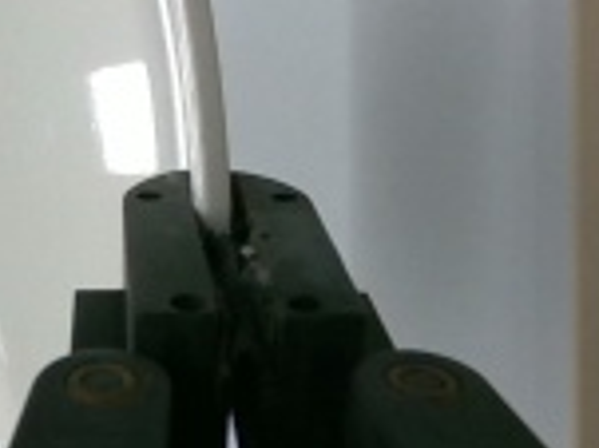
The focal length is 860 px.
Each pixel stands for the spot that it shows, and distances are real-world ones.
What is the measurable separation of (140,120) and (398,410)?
0.384 feet

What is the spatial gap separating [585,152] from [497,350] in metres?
0.069

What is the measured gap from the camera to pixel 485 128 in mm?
275

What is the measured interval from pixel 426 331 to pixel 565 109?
0.087m

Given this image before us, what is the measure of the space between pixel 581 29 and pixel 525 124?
1.43 inches

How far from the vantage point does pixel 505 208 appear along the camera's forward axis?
271mm

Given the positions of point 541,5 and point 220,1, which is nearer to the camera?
point 541,5

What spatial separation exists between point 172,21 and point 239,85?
275 millimetres

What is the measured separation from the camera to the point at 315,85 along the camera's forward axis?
0.341m

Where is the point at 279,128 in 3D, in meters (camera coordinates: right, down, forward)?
(-0.009, -0.040, 0.361)

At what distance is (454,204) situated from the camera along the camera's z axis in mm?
287

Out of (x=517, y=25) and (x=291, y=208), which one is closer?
(x=291, y=208)

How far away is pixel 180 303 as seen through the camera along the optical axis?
0.086 m

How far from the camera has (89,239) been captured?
19.8 cm

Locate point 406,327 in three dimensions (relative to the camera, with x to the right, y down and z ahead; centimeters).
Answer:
(3.5, 3.5, 30.6)

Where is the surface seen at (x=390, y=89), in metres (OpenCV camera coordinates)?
(0.030, -0.047, 0.308)

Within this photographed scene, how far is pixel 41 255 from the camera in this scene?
0.707ft

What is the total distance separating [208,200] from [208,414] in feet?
0.121

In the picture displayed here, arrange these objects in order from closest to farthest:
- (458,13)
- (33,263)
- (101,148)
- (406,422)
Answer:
(406,422) < (101,148) < (33,263) < (458,13)

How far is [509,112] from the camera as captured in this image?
0.268m

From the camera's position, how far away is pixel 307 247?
9.7cm

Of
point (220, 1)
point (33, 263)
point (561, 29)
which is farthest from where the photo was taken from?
point (220, 1)

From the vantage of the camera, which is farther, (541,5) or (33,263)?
(541,5)
